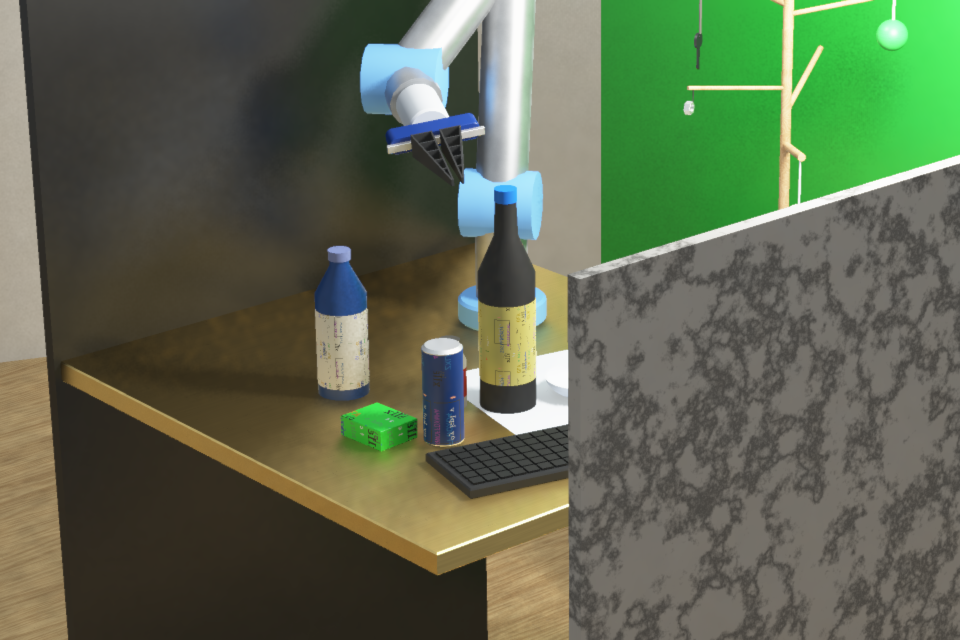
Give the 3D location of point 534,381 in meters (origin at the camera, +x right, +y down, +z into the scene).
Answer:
(0.072, 0.082, 3.615)

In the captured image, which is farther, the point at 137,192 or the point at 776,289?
the point at 137,192

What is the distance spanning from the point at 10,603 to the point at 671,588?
2067 mm

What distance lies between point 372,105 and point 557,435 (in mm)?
593

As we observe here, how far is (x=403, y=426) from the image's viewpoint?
3.513 metres

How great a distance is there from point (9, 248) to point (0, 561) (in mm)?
1060

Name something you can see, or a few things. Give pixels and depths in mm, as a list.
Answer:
- box (379,426): 3502 mm

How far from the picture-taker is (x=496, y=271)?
354.3 cm

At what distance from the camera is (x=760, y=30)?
4067 mm

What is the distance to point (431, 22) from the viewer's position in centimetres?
379.6

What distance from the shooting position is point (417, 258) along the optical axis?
4193mm

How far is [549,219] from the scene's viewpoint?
246.42 inches

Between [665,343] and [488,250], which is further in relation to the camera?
[488,250]

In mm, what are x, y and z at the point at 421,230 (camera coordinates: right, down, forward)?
(-90, -137, 4183)

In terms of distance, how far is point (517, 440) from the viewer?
11.416 feet

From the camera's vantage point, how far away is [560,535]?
16.689 feet

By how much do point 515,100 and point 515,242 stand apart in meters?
0.361

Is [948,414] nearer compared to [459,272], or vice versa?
[948,414]
